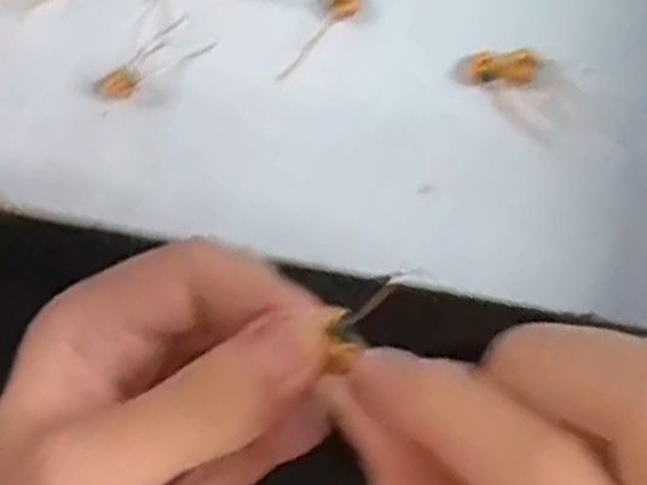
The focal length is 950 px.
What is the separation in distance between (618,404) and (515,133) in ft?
0.58

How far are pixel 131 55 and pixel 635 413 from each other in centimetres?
22.8

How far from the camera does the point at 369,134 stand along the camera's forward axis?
324mm

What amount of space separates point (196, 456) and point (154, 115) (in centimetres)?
15.1

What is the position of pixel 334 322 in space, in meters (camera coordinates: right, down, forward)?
(0.002, 0.017, 0.208)

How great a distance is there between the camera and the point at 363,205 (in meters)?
0.32

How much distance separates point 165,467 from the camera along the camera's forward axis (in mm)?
208

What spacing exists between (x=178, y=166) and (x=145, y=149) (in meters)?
0.01

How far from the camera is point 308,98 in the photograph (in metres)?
0.33

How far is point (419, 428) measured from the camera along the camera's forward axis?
0.17 metres

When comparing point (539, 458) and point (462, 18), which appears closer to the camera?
point (539, 458)

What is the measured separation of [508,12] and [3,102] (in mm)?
178

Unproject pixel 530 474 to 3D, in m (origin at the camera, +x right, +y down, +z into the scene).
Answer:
(0.034, 0.039, 0.158)

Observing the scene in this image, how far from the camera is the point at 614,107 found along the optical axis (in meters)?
0.32

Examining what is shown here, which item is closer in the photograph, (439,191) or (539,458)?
(539,458)

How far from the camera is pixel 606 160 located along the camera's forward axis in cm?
31.6

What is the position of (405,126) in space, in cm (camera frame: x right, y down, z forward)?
(2.8, -4.0, 32.3)

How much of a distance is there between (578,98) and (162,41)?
144mm

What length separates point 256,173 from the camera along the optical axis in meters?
0.33

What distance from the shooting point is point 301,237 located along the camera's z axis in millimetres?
323
